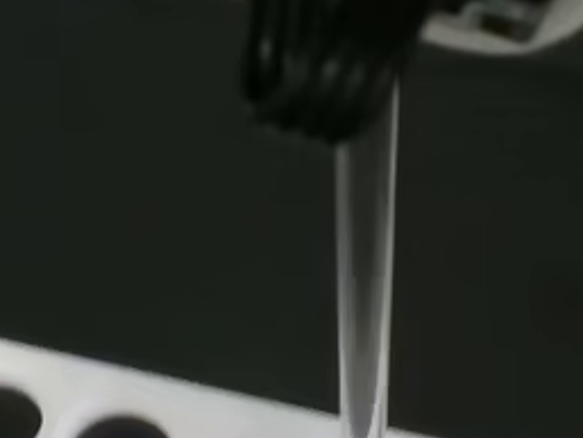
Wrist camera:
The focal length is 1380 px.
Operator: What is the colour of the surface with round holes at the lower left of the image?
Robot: The surface with round holes is white.
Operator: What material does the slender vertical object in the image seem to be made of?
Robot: It seems to be made of transparent plastic or glass.
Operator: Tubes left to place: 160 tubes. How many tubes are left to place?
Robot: 160 tubes
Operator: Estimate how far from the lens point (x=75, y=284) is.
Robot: approximately 431 mm
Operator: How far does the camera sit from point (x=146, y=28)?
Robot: approximately 520 mm
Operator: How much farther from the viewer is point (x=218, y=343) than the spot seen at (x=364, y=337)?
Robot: approximately 192 mm
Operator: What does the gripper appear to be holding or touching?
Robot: A clear, slender tube
